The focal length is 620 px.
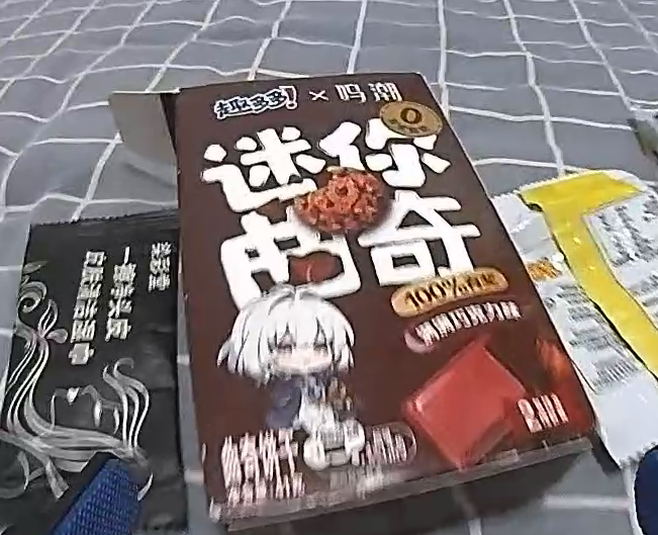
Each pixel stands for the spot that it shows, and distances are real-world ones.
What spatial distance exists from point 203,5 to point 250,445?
34.6cm

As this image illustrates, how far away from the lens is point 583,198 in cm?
22.4

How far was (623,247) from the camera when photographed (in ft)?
0.690

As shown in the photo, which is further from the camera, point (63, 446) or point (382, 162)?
point (382, 162)

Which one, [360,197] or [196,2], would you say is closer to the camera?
[360,197]

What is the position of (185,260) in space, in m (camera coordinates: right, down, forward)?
(-0.037, -0.002, 0.159)

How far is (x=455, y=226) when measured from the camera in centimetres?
17.0

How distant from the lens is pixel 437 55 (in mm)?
334

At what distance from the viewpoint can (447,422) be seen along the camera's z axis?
0.132 meters

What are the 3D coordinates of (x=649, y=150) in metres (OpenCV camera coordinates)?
(0.153, -0.058, 0.268)

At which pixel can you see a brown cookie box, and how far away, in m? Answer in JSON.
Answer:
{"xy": [360, 303], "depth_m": 0.152}

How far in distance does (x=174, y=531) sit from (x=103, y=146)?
0.180 meters

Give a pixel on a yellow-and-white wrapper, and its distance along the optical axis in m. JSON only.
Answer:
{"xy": [642, 313], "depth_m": 0.194}

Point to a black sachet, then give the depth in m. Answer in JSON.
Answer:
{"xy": [86, 363], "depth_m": 0.181}

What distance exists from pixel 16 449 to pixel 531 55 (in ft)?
1.075

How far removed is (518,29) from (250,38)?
16.9 cm

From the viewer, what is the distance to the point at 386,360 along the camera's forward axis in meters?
0.142

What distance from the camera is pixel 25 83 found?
0.324 metres

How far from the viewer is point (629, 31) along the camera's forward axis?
1.239ft

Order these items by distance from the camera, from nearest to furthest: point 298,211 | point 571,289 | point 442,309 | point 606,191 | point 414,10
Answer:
point 442,309
point 298,211
point 571,289
point 606,191
point 414,10
